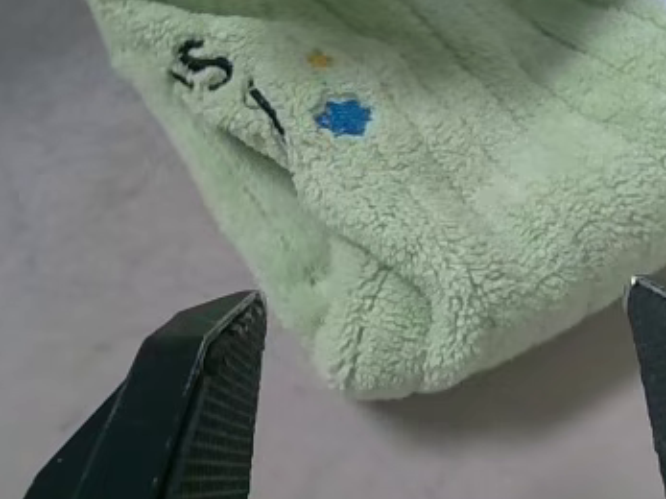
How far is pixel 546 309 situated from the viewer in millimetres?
136

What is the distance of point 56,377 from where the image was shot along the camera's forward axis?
17.0cm

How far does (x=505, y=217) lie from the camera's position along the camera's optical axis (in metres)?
0.140

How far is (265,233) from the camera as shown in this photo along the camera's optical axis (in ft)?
0.528

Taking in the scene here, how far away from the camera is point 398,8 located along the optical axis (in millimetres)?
178

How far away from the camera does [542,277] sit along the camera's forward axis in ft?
0.442

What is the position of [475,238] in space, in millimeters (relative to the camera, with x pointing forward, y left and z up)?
(137, -26, 2)

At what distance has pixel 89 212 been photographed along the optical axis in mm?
194

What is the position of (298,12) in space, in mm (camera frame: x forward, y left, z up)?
(178, 8, 55)

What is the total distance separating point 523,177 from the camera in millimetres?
145

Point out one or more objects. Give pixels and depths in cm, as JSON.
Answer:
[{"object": "towel", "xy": [448, 173], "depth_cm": 14.8}]

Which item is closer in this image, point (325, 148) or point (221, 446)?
point (221, 446)

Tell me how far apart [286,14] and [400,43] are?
0.090 ft

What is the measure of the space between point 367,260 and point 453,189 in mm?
22

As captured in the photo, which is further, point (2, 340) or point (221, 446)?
point (2, 340)

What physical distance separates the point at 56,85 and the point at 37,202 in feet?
0.133

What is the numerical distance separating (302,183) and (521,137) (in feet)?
0.149

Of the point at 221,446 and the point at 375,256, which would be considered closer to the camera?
the point at 221,446
